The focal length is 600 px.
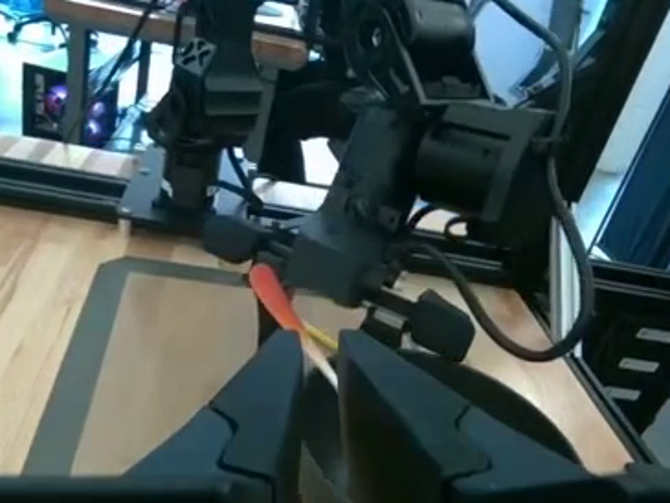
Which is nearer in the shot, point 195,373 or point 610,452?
point 195,373

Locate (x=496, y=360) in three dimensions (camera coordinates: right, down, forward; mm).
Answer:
(137, 94, 528)

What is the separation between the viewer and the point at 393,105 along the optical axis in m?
0.347

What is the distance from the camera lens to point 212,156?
1.857ft

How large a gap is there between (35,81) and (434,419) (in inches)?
102.70

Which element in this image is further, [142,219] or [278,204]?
[278,204]

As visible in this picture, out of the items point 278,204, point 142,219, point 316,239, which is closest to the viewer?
point 316,239

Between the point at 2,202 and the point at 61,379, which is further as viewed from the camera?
the point at 2,202

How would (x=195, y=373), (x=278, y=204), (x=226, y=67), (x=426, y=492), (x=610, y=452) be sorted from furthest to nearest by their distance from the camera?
(x=278, y=204)
(x=226, y=67)
(x=610, y=452)
(x=195, y=373)
(x=426, y=492)

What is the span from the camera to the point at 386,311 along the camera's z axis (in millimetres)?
375

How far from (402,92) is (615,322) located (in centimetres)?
46.4

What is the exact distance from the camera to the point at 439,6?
0.348 m

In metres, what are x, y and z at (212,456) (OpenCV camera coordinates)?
(-0.013, 0.021, 0.060)

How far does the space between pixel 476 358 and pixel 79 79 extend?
1.655 meters

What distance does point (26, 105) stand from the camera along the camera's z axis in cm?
232.5

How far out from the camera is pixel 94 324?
17.00 inches

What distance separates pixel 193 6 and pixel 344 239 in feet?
0.940

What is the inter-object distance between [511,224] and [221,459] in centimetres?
28.5

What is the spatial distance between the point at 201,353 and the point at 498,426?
386 mm

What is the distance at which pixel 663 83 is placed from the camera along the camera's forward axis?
286.8cm

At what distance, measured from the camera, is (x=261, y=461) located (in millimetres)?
60

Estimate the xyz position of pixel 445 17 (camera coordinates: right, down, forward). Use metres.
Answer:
(0.061, -0.133, 0.346)

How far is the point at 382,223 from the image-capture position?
0.350 meters
